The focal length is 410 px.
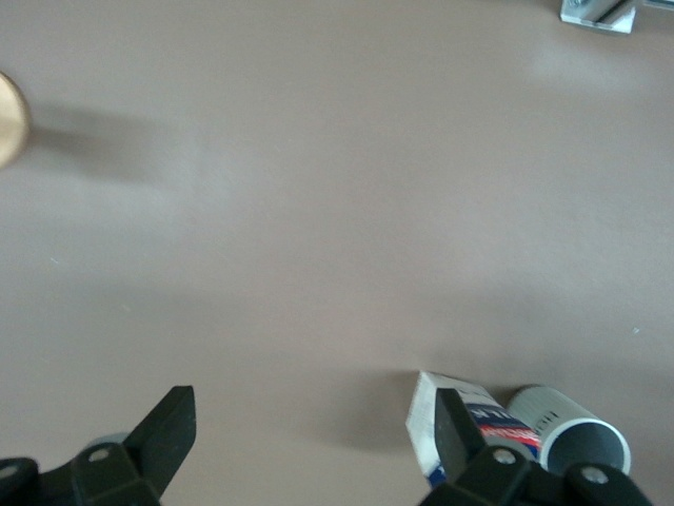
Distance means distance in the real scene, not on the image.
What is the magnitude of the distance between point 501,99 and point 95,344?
0.561 metres

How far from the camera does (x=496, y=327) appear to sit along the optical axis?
0.481m

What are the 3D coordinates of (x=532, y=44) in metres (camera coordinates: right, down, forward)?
(0.222, -0.245, 0.467)

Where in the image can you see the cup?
(574,432)

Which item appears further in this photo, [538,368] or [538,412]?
[538,368]

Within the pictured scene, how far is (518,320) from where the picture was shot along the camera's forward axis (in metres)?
0.480

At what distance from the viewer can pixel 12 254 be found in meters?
0.483

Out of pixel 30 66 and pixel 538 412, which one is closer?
pixel 538 412

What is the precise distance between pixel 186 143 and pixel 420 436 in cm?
42.0

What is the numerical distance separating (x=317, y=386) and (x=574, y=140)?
41.7 cm

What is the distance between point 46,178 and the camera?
0.479 metres

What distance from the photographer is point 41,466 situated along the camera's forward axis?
0.495 m

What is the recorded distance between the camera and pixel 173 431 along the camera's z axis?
133 millimetres

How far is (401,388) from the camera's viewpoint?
1.592 feet

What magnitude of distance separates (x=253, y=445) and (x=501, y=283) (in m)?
0.355

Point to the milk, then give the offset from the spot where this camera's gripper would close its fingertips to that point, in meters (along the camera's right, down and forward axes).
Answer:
(425,420), offset (0.100, 0.107, 0.259)

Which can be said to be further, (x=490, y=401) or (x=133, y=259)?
(x=133, y=259)

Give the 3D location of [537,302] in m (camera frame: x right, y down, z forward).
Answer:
(0.232, 0.052, 0.479)

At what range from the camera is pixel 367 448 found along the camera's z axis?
48.9 centimetres
